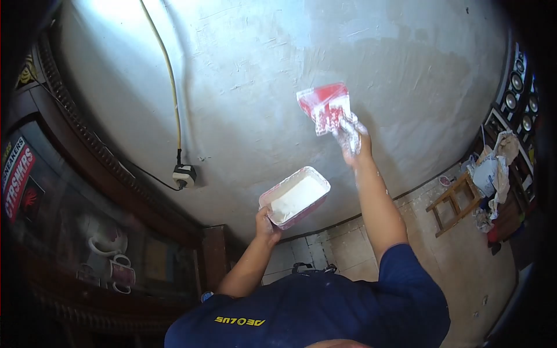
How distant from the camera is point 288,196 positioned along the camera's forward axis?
1.820 ft

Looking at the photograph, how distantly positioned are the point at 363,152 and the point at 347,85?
0.781ft

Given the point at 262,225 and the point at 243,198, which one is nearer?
the point at 262,225

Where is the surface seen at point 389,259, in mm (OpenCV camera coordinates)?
(234, 187, 280)

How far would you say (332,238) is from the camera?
143.6cm

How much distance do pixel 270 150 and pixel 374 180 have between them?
1.155 feet

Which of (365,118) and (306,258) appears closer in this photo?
(365,118)

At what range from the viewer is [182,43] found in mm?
281

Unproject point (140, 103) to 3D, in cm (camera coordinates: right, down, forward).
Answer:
(-35.6, -17.2, 34.6)

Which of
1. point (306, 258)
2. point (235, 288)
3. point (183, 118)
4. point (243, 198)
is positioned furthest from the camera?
point (306, 258)

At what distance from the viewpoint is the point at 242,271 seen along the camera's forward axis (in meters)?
0.387

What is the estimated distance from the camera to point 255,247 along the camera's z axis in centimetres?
42.4

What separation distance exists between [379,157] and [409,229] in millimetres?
1223

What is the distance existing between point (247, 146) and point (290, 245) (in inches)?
45.72

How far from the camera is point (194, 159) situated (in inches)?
21.18

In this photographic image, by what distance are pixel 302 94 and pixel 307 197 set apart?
296 millimetres

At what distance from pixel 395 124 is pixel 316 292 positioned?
2.395ft

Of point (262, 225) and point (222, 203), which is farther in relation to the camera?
point (222, 203)

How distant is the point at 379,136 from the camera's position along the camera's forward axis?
0.666 meters

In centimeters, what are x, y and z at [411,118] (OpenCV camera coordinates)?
(65.4, -24.4, 65.2)

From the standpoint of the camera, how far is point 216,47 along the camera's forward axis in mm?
313

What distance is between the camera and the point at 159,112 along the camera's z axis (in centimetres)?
38.4

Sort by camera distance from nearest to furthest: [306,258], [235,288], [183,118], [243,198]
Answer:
[235,288] < [183,118] < [243,198] < [306,258]
